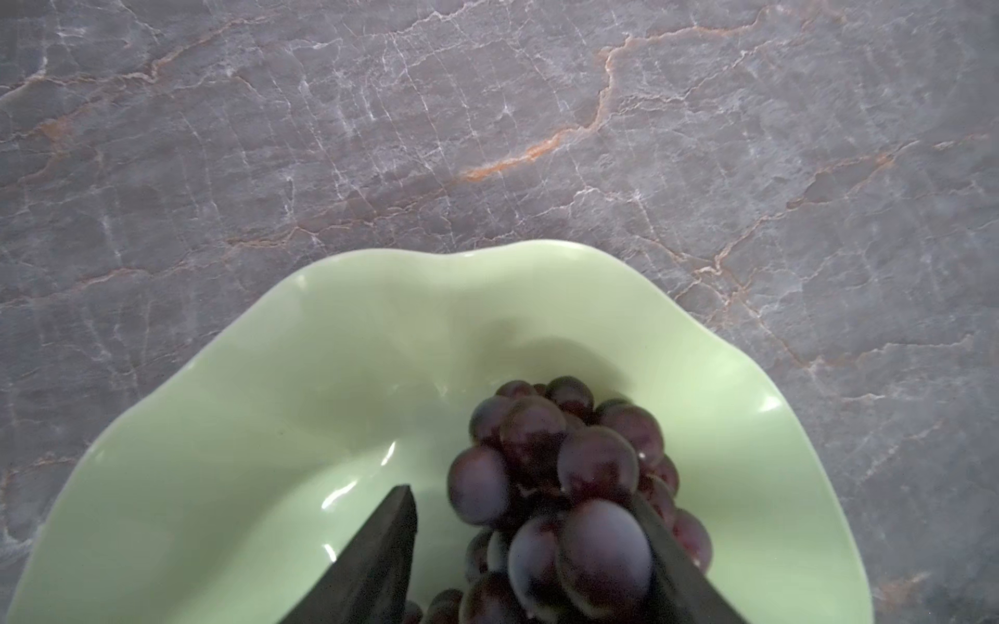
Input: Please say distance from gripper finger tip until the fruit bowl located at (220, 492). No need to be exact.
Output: Roughly 4 inches.
